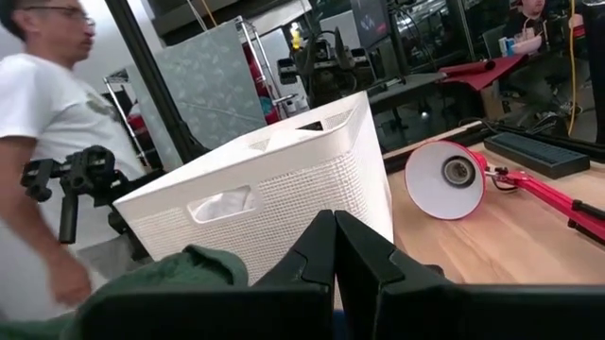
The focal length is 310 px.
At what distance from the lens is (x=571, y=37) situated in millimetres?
2345

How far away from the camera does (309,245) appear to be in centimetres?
7.5

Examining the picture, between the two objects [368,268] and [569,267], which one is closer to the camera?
[368,268]

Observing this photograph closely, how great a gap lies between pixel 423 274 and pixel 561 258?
36.1cm

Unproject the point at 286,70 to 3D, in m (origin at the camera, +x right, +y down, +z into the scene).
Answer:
(-0.038, -0.198, 0.598)

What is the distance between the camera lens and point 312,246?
74mm

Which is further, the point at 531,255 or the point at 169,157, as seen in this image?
the point at 169,157

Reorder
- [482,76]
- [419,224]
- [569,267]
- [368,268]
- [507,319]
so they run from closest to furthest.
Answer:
[507,319], [368,268], [569,267], [419,224], [482,76]

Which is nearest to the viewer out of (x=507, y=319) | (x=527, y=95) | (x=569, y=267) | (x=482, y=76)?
(x=507, y=319)

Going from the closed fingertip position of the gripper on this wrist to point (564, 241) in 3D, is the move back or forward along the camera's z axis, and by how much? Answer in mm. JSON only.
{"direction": "forward", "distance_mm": 229}

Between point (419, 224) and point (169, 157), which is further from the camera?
point (169, 157)

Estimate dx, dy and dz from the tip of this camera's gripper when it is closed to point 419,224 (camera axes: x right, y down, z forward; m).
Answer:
(0.168, 0.066, 0.373)

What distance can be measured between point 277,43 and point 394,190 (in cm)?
287.9

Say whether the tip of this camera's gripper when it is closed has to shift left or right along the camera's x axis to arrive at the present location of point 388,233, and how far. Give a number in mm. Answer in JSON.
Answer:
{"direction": "right", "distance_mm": 105}

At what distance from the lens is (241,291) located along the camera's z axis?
0.034m

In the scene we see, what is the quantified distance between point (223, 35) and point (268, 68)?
0.492 m

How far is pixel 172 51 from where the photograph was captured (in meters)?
2.434

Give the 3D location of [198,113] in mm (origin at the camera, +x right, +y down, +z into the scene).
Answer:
(-901, -478, 2533)

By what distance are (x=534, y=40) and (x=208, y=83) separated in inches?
106.47

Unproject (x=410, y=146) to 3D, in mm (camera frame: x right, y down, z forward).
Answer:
(302, -71, 884)

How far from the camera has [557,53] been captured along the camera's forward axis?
97.04 inches

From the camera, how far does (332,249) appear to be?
0.240 ft

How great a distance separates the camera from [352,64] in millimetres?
595

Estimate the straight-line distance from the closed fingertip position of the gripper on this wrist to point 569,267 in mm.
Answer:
330

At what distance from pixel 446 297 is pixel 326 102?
2.030ft

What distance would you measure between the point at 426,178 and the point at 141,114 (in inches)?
105.58

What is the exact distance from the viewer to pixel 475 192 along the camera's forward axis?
0.470 metres
